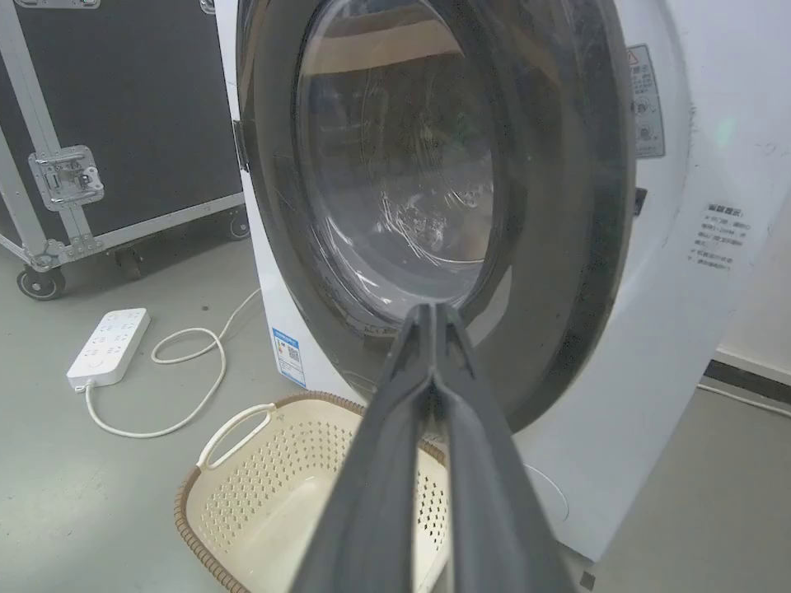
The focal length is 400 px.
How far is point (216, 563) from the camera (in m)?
0.388
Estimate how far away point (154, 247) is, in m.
1.326
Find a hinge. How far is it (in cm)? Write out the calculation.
Position in the image: (71, 186)
Edge pixels: (60, 149), (73, 204)
Apparent size = √((73 - 60)² + (204 - 149)²) = 57 px
Real size ≈ 12.1 cm
Distance = focal length × real size / apparent size = 400 × 12.1 / 57 = 84.9 cm
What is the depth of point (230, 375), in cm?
82.0
